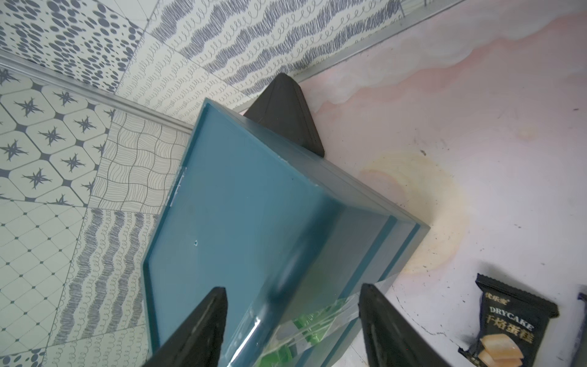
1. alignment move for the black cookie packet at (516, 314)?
right: 20.1 centimeters, down: 9.4 centimeters
